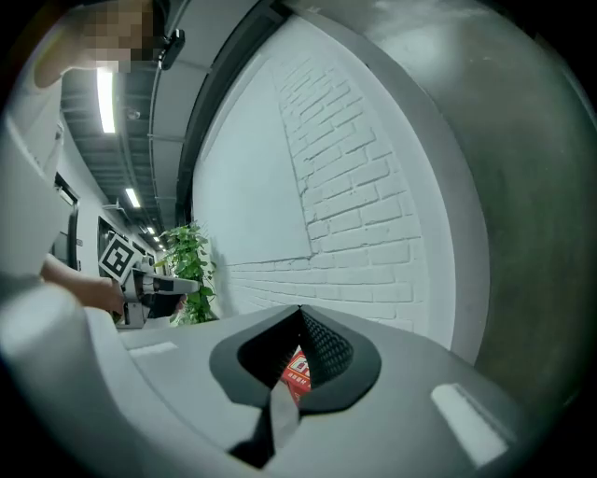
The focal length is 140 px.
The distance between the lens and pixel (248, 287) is 1004mm.
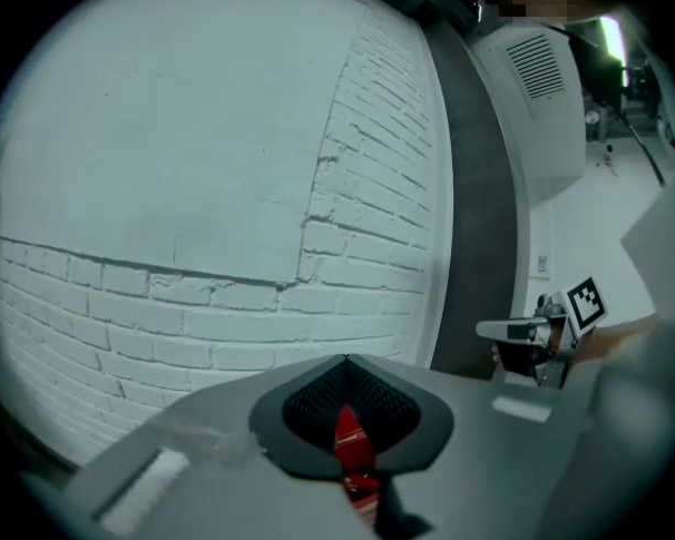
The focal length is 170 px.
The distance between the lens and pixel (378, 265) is 392mm.
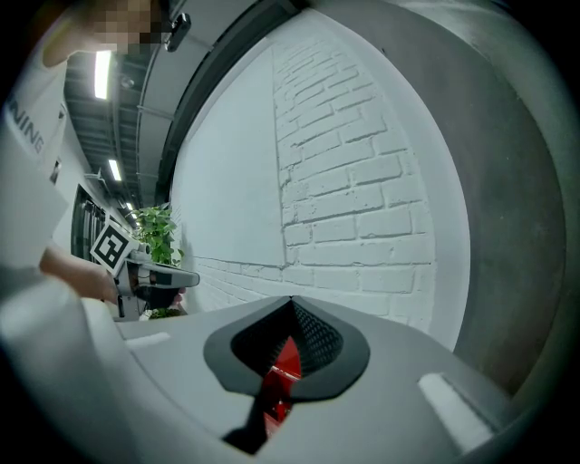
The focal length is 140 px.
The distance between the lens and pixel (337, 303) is 324mm.
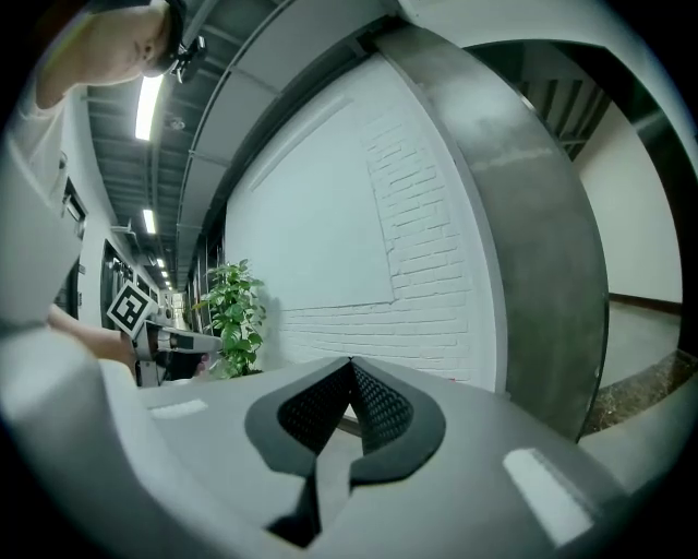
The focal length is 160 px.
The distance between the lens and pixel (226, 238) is 2634mm.
